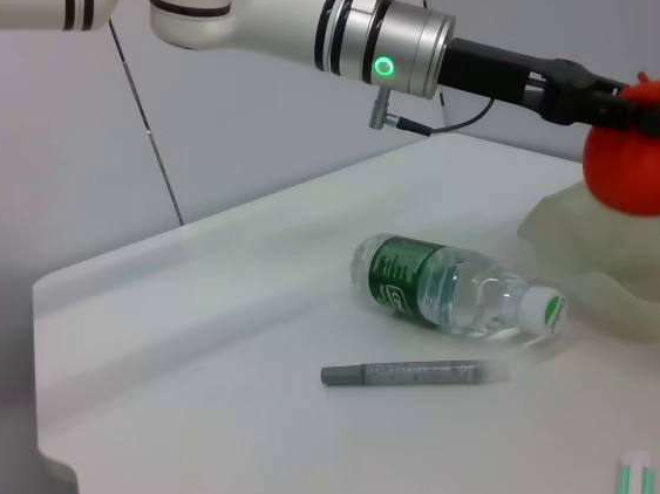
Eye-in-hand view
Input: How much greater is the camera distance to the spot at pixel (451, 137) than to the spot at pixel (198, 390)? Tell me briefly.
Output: Close to 0.457 metres.
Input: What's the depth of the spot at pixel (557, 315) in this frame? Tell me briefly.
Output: Estimated at 0.471 metres.
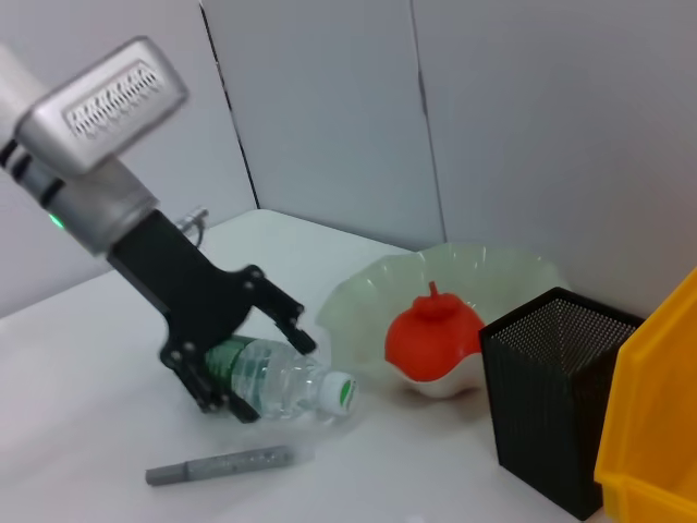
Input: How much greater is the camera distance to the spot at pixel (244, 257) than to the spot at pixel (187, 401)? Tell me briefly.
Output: Close to 0.285 metres.
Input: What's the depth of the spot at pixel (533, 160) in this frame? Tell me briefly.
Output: Estimated at 0.620 metres.
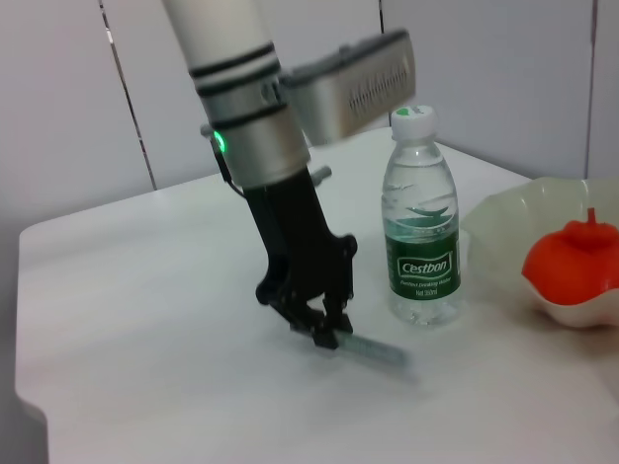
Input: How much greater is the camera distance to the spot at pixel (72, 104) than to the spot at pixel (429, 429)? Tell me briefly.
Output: Close to 0.422 metres.
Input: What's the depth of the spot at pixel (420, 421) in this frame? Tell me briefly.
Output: Estimated at 0.411 metres.
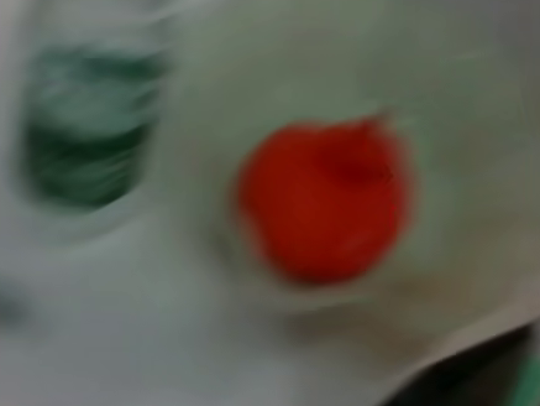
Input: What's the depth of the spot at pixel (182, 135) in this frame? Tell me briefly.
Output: Estimated at 0.389 metres.
